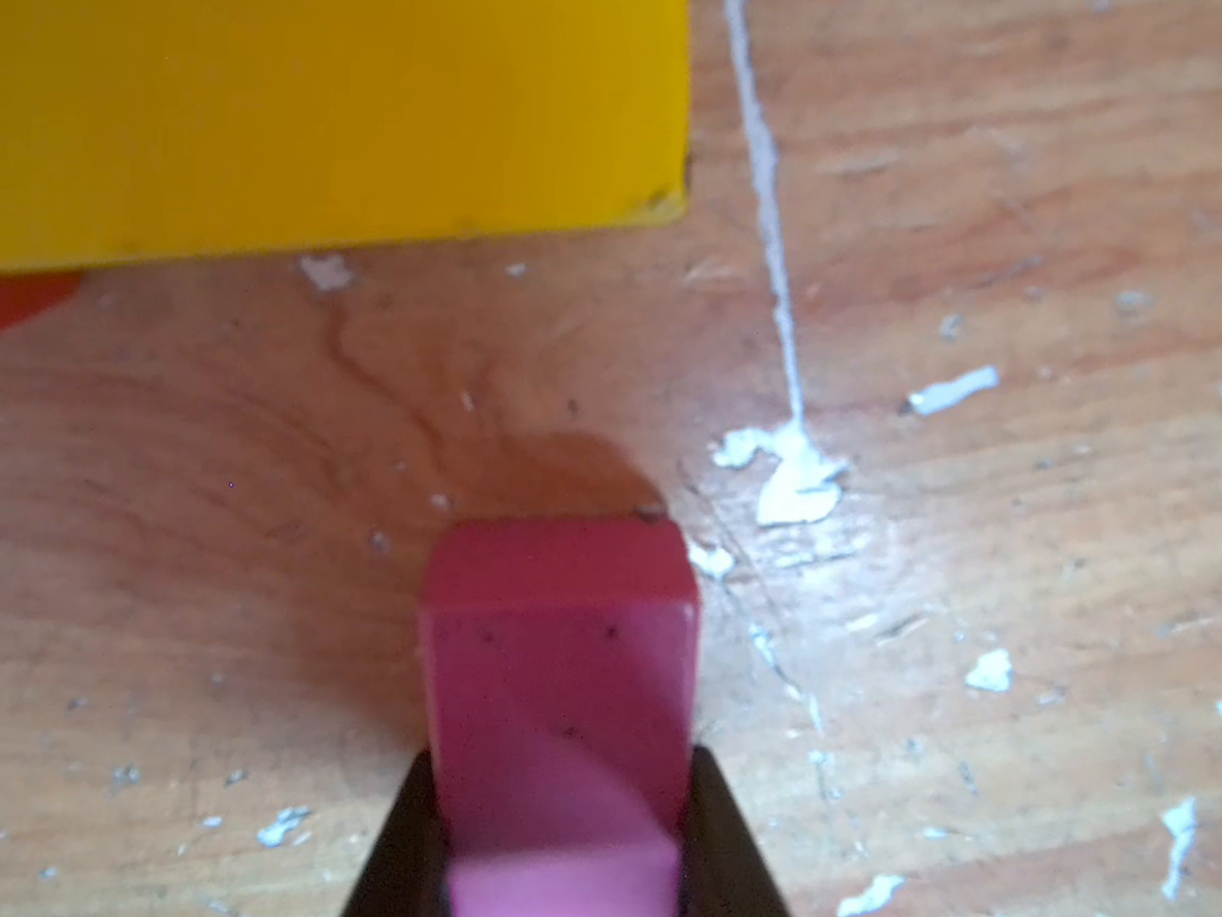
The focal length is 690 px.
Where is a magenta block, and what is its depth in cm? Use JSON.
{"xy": [555, 603], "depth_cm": 7.1}
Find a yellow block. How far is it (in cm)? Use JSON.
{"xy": [245, 23], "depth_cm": 5.1}
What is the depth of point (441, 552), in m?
0.077
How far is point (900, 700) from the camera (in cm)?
9.7
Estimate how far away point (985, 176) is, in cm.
7.1
